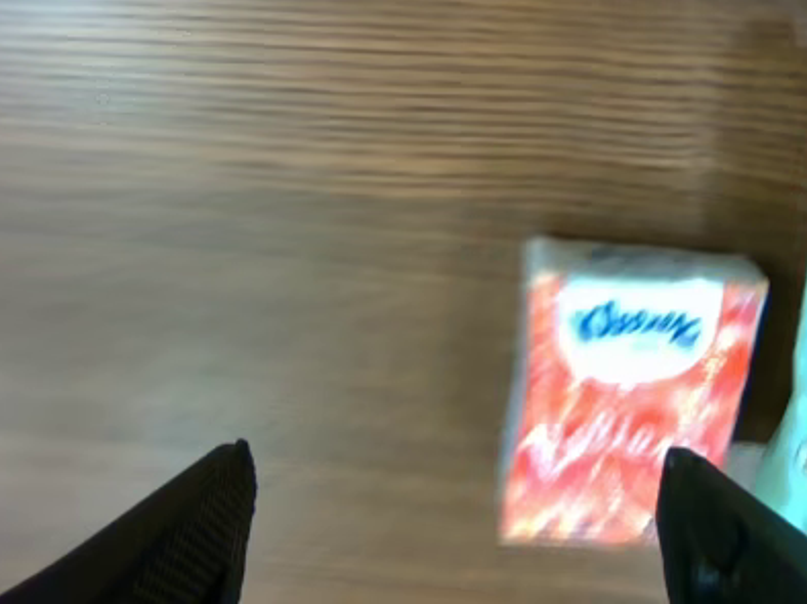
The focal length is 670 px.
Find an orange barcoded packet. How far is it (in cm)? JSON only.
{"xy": [640, 314], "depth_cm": 14.7}
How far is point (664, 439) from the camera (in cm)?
15.6
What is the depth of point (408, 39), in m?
0.154
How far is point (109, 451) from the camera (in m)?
0.192
